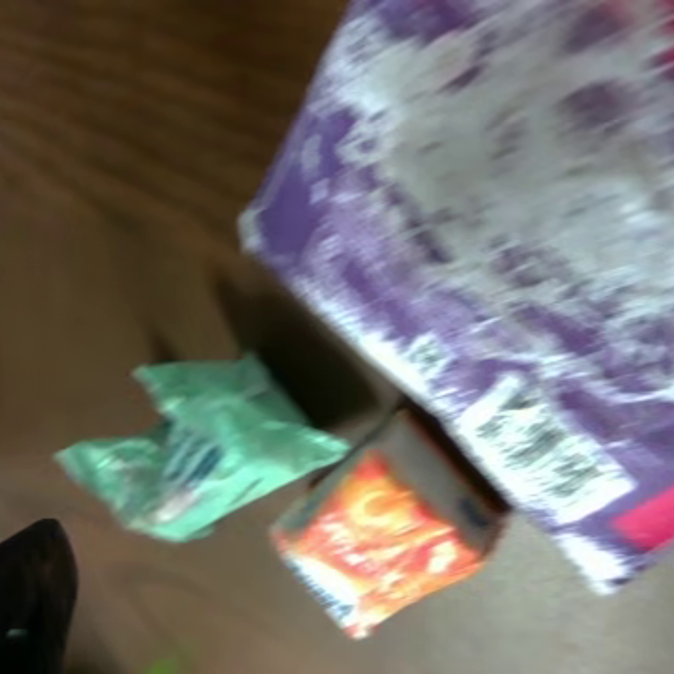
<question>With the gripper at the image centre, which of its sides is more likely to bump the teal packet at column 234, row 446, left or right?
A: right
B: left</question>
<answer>B</answer>
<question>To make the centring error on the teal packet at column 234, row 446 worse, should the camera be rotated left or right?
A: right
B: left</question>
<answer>A</answer>
